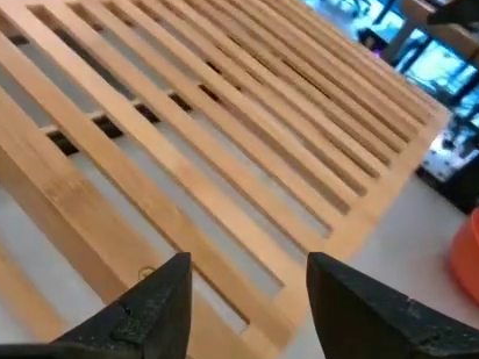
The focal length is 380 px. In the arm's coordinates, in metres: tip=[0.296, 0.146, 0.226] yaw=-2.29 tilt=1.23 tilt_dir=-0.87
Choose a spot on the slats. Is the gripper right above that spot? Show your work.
Slats: pixel (191, 121)
Where the gripper would land: (190, 349)
Error right in the picture ≈ -0.015 m
Error up in the picture ≈ 0.122 m
Picture right, in the arm's axes = (cos(yaw), sin(yaw)) = (cos(-2.29), sin(-2.29)) = (-0.659, -0.752)
Picture up, in the arm's axes = (-sin(yaw), cos(yaw)) = (0.752, -0.659)
Move = error right * picture right + error up * picture up = -0.015 * (-0.659, -0.752) + 0.122 * (0.752, -0.659) = (0.102, -0.069) m
Target = tip + move = (0.296, 0.146) + (0.102, -0.069) = (0.398, 0.077) m
Length of the move = sqrt(0.102^2 + (-0.069)^2) = 0.123 m
Lined up (within 0.02 m)? 0.123 >= 0.02, so no
